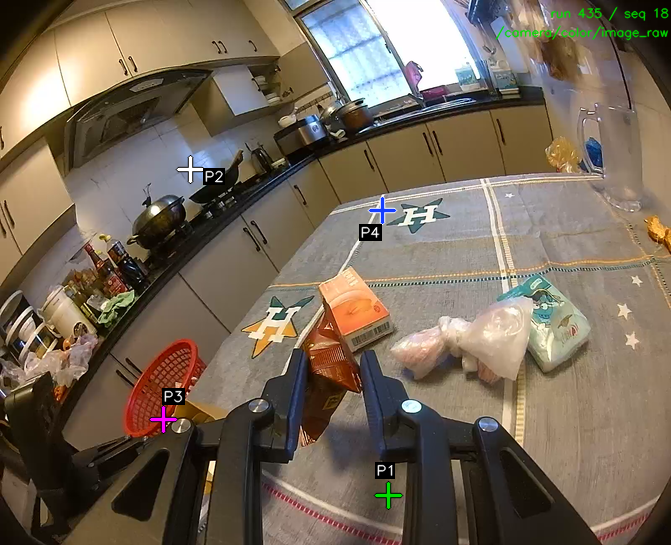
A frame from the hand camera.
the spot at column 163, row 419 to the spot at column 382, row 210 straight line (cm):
48.7
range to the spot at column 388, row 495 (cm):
12.4
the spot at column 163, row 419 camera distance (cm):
25.3
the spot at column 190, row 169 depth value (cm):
133.0
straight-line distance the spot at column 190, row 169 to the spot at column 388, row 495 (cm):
176.8
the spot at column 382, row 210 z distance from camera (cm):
45.2
